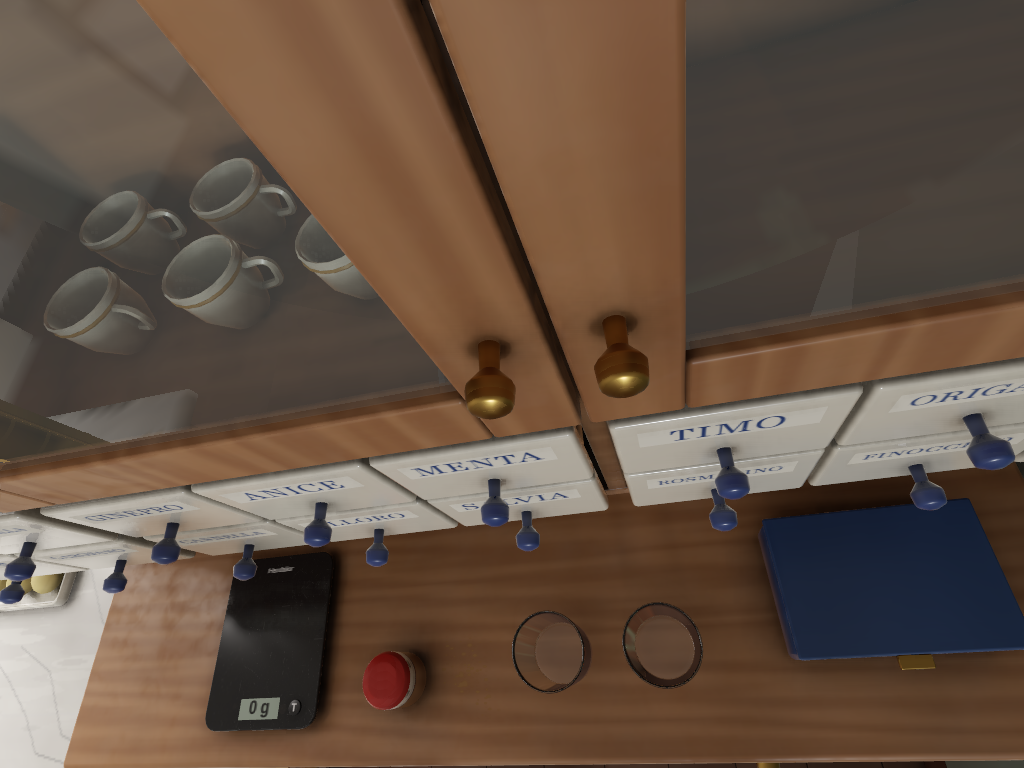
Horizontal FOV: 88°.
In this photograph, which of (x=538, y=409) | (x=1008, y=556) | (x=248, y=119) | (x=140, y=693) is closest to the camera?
(x=248, y=119)

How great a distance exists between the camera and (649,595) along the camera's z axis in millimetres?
653

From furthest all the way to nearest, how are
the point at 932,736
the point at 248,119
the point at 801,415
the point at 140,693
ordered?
the point at 140,693 → the point at 932,736 → the point at 801,415 → the point at 248,119

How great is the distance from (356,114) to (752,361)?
7.35 inches

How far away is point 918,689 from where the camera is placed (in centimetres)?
54.5

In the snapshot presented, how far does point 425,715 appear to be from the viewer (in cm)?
66.1

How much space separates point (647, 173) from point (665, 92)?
2.3 cm

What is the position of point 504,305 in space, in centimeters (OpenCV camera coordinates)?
(-0.3, -2.8, 19.1)

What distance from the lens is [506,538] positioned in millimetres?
734

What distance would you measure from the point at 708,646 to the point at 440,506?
0.40m

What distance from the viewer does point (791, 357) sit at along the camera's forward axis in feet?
0.76

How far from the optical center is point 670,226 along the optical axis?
16.0 centimetres

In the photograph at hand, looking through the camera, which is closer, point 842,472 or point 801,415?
point 801,415

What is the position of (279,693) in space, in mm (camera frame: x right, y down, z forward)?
(-308, 410, 706)

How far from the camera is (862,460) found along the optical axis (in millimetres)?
362

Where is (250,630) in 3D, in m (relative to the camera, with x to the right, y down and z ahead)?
(-0.372, 0.350, 0.758)

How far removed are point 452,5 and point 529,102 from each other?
1.03 inches

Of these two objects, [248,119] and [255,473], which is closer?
[248,119]

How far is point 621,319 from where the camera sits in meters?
0.20

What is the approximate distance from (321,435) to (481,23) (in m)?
0.22

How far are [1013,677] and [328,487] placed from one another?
681 millimetres

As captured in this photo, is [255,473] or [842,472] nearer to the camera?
[255,473]

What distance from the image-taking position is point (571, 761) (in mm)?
600
